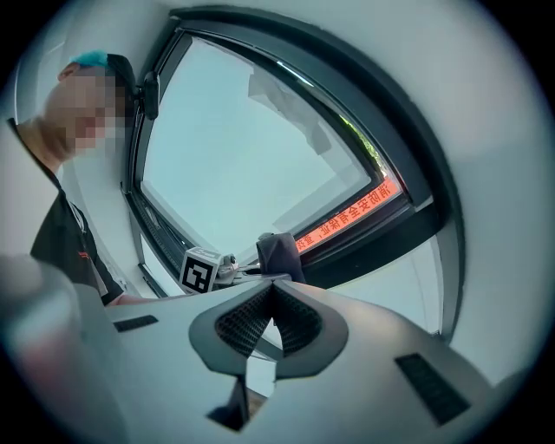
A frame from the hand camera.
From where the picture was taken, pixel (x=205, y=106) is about 12.3 inches away.
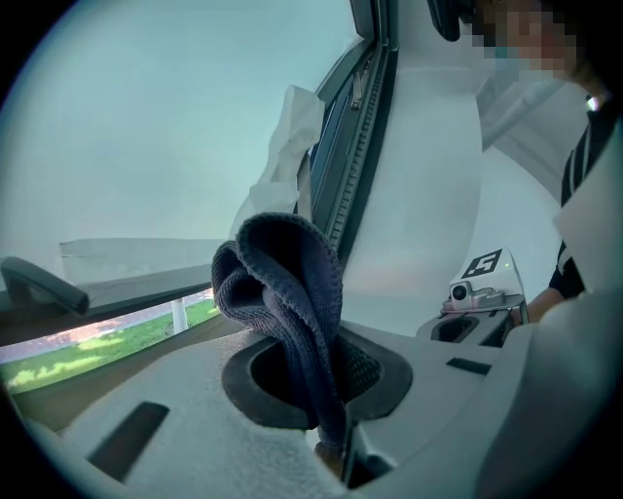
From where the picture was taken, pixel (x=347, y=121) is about 10.1 inches away.
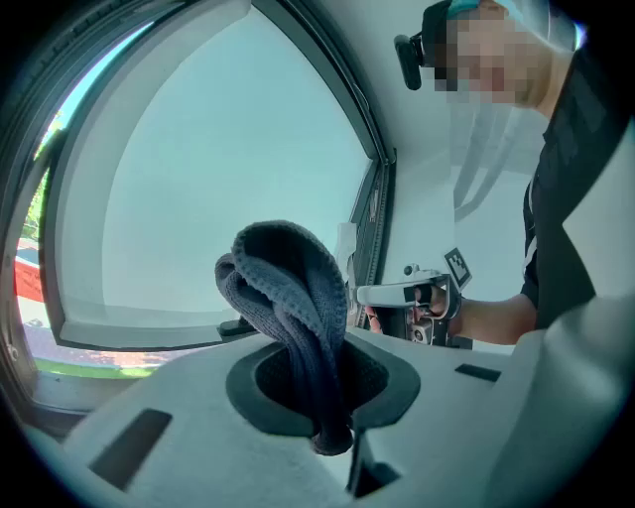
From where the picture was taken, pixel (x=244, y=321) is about 12.7 inches away.
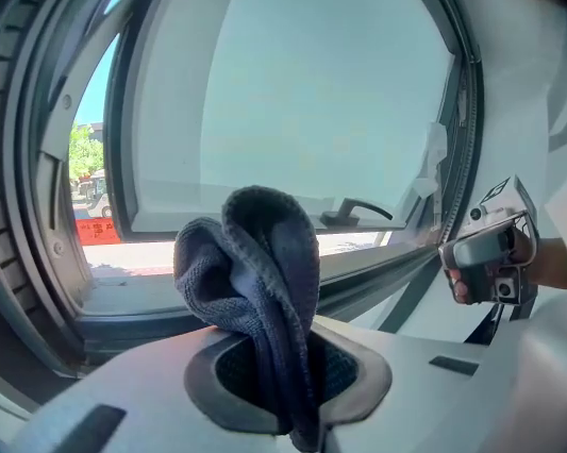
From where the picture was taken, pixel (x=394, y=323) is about 22.5 inches away.
